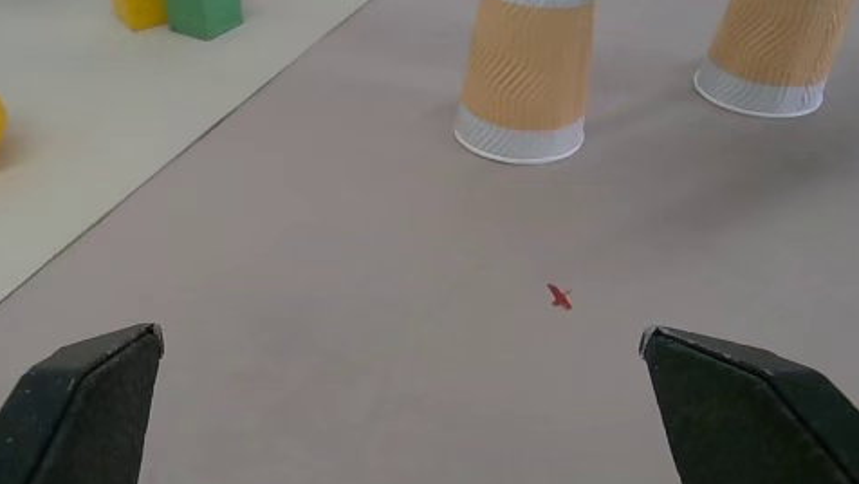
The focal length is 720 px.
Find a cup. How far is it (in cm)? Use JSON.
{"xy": [527, 78], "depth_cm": 35.0}
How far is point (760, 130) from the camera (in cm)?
39.0
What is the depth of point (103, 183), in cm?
37.6
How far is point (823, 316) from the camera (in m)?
0.283
